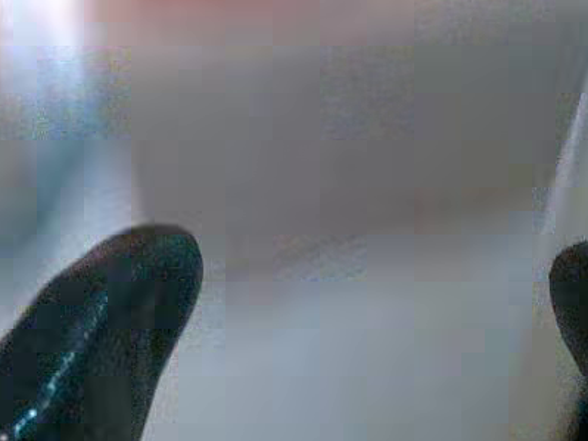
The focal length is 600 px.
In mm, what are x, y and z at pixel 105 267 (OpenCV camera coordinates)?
(-24, 6, 79)

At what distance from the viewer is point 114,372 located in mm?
71

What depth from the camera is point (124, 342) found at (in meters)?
0.07

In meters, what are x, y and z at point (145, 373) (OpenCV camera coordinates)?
(-0.020, 0.021, 0.083)

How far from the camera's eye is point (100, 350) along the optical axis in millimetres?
67

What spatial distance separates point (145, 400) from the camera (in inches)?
3.33

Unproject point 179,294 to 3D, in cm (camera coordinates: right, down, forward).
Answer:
(-1.8, 1.2, 9.6)

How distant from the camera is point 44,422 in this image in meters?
0.06

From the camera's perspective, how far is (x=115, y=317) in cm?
7.1

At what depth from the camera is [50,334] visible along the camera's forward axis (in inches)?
2.61

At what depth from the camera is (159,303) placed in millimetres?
87

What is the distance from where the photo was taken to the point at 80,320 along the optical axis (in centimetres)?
6.8
